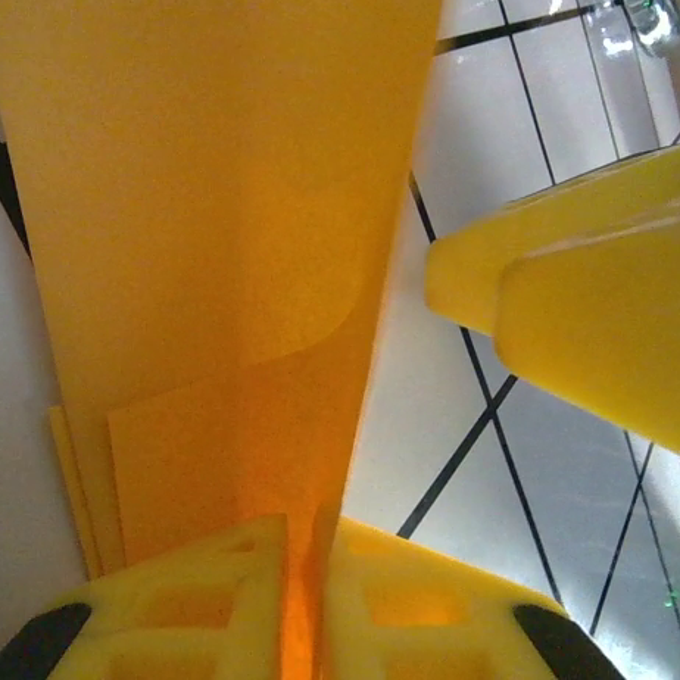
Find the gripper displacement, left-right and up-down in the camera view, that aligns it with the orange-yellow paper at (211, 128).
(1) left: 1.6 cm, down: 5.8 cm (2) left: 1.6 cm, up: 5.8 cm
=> 2
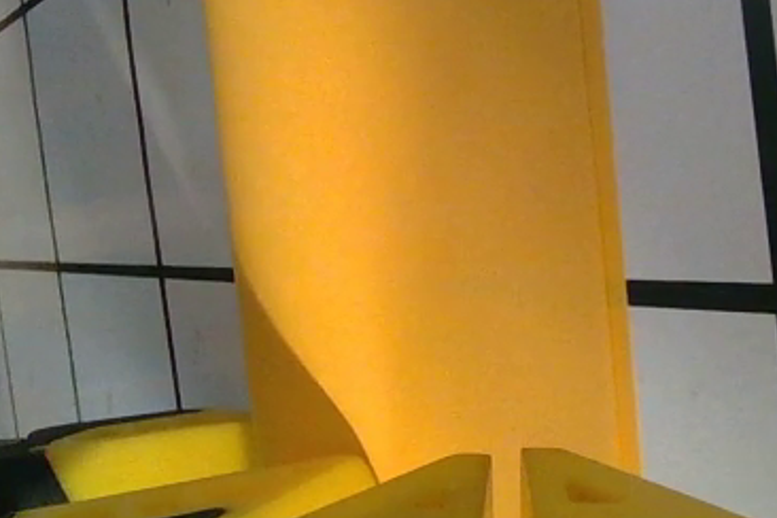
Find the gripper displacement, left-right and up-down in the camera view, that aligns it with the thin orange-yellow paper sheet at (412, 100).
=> Left: 1.6 cm, up: 1.7 cm
